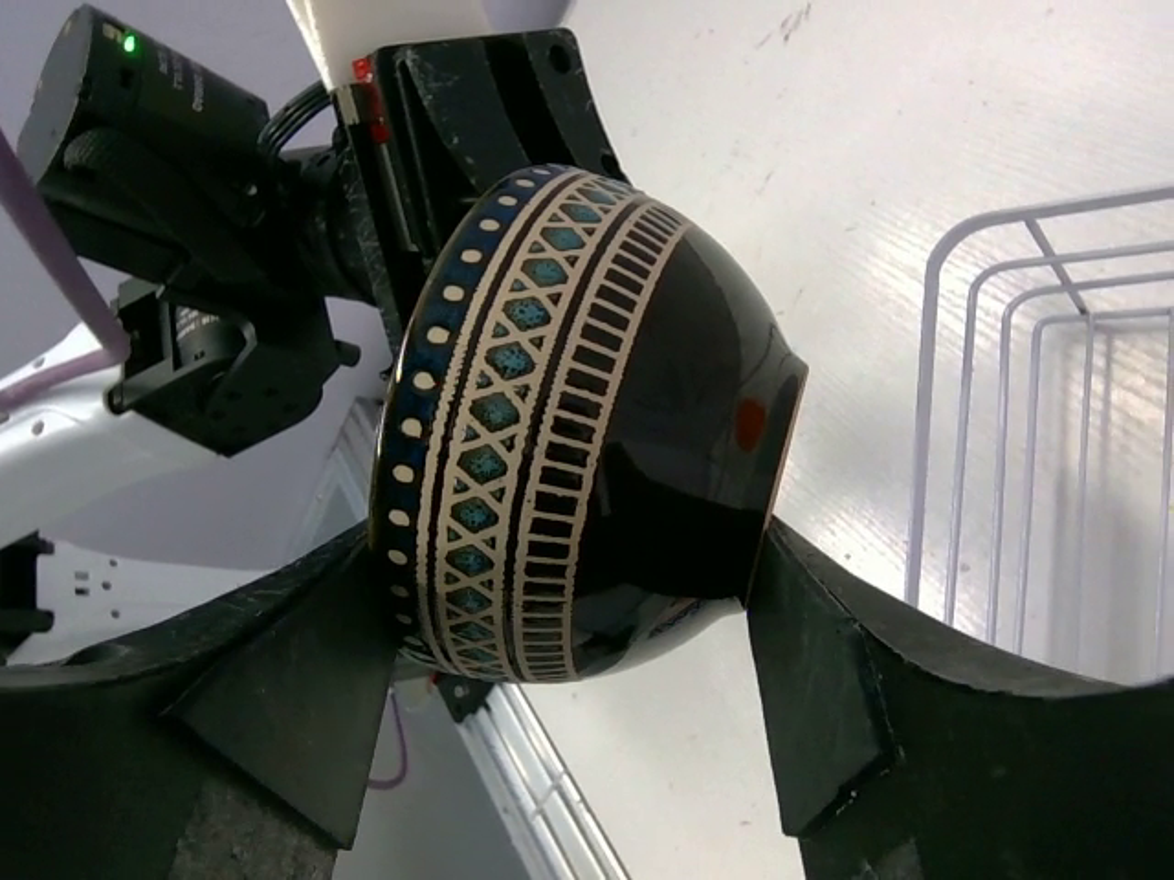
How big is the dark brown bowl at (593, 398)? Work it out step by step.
Real size ≈ 9.1 cm
Edges: (515, 678), (652, 198)
Size in the image = √((652 - 515)² + (678 - 198)²) = 499 px
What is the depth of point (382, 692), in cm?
13.0
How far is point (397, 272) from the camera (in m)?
0.199
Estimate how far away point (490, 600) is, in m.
0.119
